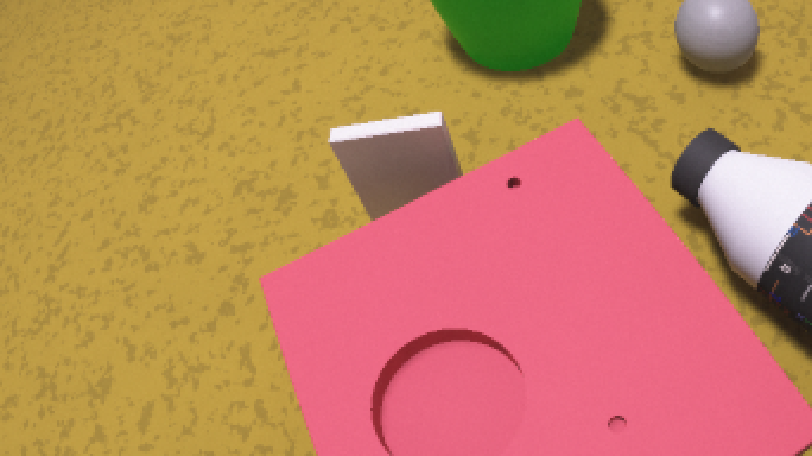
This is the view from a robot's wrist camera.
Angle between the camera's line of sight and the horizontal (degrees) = 52
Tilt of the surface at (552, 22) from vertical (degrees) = 14
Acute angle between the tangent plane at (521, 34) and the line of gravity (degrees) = 14
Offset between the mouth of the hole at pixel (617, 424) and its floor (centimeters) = 0.4
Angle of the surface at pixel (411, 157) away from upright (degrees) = 0
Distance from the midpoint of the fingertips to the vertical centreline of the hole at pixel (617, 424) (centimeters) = 5.2
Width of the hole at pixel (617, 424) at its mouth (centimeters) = 0.5
